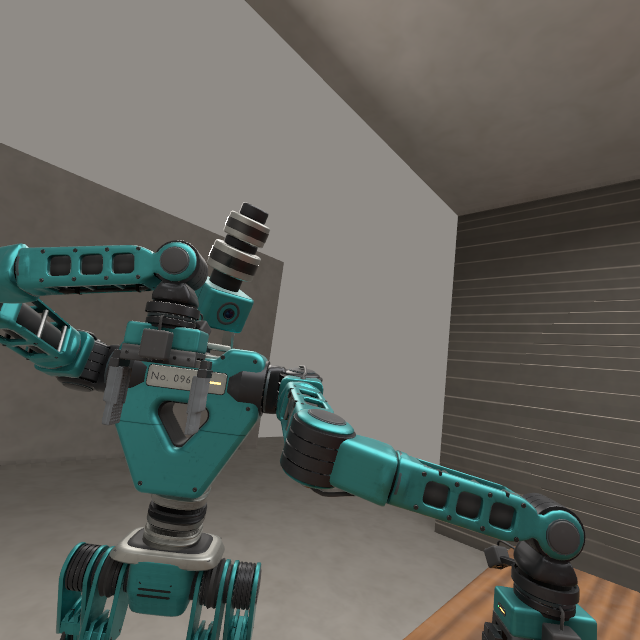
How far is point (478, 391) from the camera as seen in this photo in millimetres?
3407

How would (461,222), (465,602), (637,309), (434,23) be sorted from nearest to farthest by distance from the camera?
(465,602) < (434,23) < (637,309) < (461,222)

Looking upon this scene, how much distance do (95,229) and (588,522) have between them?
5545mm

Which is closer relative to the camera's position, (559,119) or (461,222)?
(559,119)

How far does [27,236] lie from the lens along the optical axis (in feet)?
12.689

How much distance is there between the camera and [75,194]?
4191 mm

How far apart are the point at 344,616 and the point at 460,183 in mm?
3335

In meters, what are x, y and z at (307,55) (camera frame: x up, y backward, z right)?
(1.577, -2.184, -0.075)

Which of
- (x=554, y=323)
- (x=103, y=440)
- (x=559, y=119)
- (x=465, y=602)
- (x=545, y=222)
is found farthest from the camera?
(x=103, y=440)

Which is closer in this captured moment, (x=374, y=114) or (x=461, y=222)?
(x=374, y=114)

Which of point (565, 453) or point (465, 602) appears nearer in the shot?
point (465, 602)

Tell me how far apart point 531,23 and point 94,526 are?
13.536 feet

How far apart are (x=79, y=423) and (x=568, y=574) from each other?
16.173 feet

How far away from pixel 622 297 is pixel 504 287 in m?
0.867

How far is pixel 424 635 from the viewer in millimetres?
703

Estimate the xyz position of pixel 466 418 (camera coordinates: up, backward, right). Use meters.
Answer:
(-0.922, -3.431, 1.372)

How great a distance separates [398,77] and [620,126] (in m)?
1.520

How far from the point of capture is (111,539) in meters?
2.528

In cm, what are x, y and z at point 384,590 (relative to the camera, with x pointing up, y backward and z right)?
(-172.4, -233.6, 41.1)

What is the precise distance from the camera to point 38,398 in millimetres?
3921

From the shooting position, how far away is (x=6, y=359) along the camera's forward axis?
373.2cm

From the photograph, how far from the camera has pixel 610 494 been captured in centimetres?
265.4

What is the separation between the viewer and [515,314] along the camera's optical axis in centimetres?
332.6
